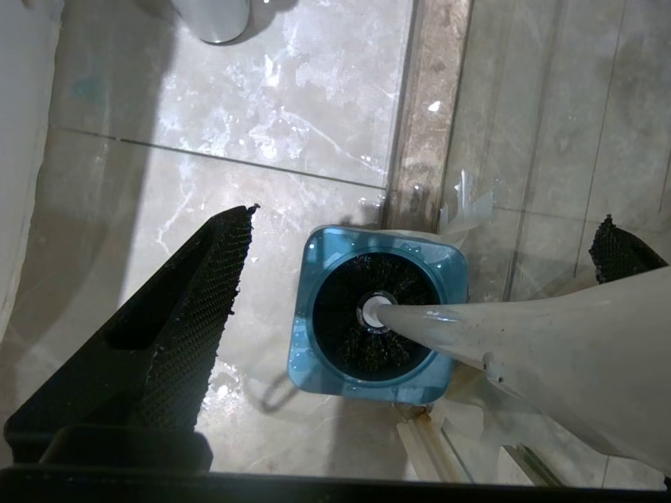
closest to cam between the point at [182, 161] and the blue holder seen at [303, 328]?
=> The blue holder seen at [303, 328].
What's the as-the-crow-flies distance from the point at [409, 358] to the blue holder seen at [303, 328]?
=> Roughly 0.068 m.
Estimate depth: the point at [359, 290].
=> Roughly 0.282 m.
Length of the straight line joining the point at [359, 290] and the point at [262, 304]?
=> Roughly 0.172 m.
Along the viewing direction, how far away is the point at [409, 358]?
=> Roughly 0.276 m.
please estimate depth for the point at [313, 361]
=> Roughly 0.267 m.
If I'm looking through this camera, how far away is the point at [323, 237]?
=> Roughly 0.277 m.
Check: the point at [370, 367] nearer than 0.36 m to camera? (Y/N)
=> Y.
